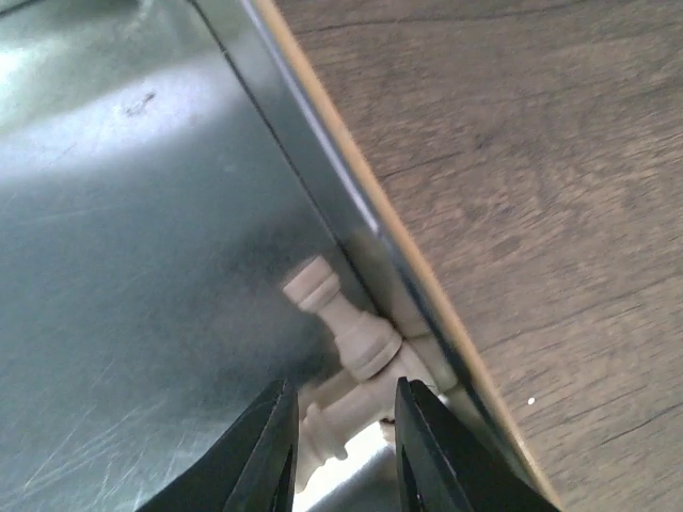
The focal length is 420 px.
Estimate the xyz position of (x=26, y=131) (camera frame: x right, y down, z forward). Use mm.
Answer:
(-80, -32, 106)

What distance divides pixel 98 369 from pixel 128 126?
0.211ft

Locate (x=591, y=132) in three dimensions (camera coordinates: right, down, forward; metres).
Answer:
(0.086, -0.042, 0.140)

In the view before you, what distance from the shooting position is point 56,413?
4.12 inches

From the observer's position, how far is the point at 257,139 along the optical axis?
0.383 feet

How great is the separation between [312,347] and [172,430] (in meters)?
0.043

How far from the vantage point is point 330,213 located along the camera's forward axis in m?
0.117

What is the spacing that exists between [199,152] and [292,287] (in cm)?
4.5

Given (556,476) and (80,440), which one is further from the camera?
(556,476)

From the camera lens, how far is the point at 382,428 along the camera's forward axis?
10.9 centimetres

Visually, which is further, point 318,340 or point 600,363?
point 600,363

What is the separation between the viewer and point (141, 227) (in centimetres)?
11.0

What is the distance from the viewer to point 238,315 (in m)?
0.114

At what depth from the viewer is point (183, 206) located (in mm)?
112

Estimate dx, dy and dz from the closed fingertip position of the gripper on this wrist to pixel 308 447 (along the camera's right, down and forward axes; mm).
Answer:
(-9, 14, 9)

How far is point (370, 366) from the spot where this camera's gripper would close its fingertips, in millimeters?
13

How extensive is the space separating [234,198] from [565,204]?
4.20 inches

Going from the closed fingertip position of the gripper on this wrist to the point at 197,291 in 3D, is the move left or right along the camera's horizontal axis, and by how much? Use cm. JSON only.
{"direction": "left", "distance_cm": 4.0}

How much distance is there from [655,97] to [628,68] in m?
0.015

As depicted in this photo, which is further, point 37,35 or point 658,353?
point 658,353

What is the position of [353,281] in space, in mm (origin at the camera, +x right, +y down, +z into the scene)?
(4, 7, 121)

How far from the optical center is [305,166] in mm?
115

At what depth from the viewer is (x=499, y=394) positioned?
0.432 feet

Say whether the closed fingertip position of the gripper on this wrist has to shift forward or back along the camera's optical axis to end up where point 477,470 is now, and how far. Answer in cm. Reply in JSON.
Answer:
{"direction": "back", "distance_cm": 3.9}
